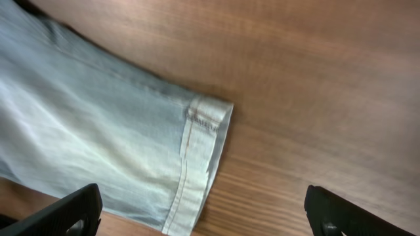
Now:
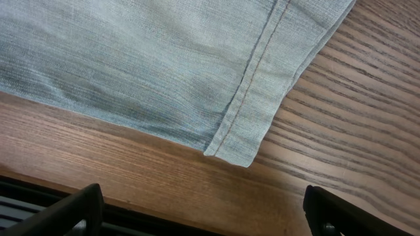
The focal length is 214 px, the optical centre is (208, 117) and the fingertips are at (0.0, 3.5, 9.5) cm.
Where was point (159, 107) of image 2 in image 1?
[138, 205]
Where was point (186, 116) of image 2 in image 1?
[151, 210]
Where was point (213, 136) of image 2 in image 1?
[164, 223]
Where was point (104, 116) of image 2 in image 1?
[110, 211]
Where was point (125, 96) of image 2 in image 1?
[121, 199]
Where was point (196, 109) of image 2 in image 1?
[155, 207]
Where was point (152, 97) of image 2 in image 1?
[134, 200]
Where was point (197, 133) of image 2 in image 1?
[158, 220]
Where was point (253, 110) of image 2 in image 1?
[185, 209]
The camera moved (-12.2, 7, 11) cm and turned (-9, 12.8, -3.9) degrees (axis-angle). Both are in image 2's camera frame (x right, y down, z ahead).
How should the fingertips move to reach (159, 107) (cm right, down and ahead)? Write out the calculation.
In image 1: (138, 205)
Lens distortion: small
Without the rotation = (138, 205) rotated by (9, -12.8, 3.9) degrees = (80, 168)
Disparity in x = 80 - 159 = -79 px
Pixels from centre = 80 - 208 = -128 px
Depth = (focal length · move right - pixels from centre · move ahead) / disparity = (214 · (-12.2) - (-128) · 11) / (-79) = (-2610.8 - (-1408)) / (-79) = -1202.8 / (-79) = 15.2 cm
Right of the camera = (x - centre x) · depth / focal length = (159 - 208) · 15.2 / 214 = -3.5 cm
Down from the camera = (y - centre y) · depth / focal length = (107 - 117) · 15.2 / 214 = -0.7 cm
Offset = (right, down, depth) - fingertips = (-3.5, -0.7, 15.2) - (0.0, 3.5, 9.5) = (-3.5, -4.2, 5.7) cm
Between the fingers? no
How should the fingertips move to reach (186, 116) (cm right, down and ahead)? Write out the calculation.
In image 1: (151, 210)
Lens distortion: small
Without the rotation = (151, 210) rotated by (9, -12.8, 3.9) degrees = (95, 173)
Disparity in x = 95 - 186 = -91 px
Pixels from centre = 95 - 208 = -113 px
Depth = (focal length · move right - pixels from centre · move ahead) / disparity = (214 · (-12.2) - (-113) · 11) / (-91) = (-2610.8 - (-1243)) / (-91) = -1367.8 / (-91) = 15.0 cm
Right of the camera = (x - centre x) · depth / focal length = (186 - 208) · 15.0 / 214 = -1.5 cm
Down from the camera = (y - centre y) · depth / focal length = (116 - 117) · 15.0 / 214 = -0.1 cm
Offset = (right, down, depth) - fingertips = (-1.5, -0.1, 15.0) - (0.0, 3.5, 9.5) = (-1.5, -3.6, 5.5) cm
Between the fingers? no
